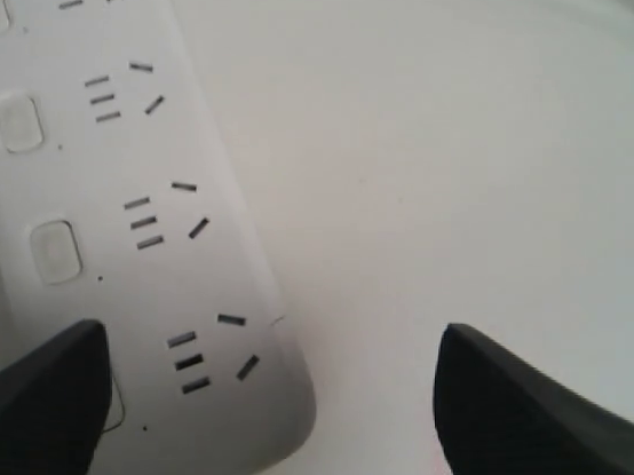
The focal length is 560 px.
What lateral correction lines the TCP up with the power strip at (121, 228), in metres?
left 0.042 metres

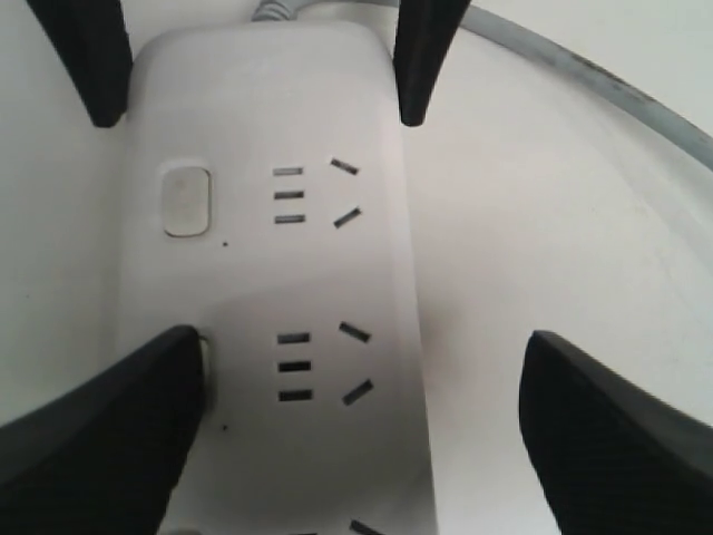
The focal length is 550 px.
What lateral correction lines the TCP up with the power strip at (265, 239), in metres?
left 0.021 metres

